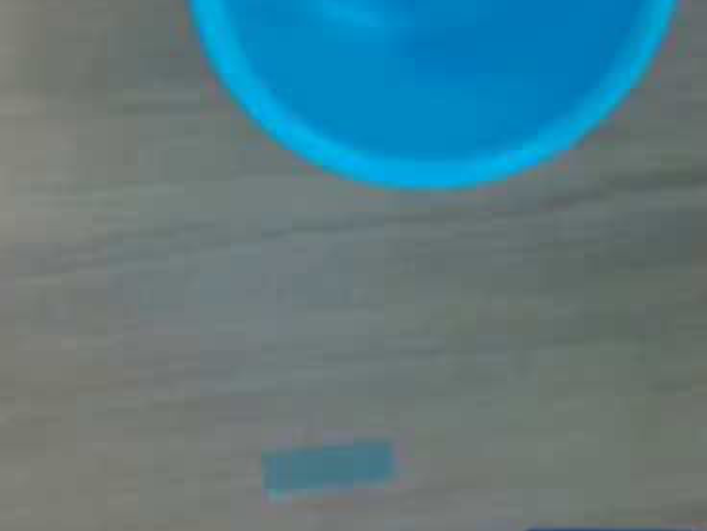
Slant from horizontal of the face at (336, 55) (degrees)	90
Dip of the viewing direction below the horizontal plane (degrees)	55
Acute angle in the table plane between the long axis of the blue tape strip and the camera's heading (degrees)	83
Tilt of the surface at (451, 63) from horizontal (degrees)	89
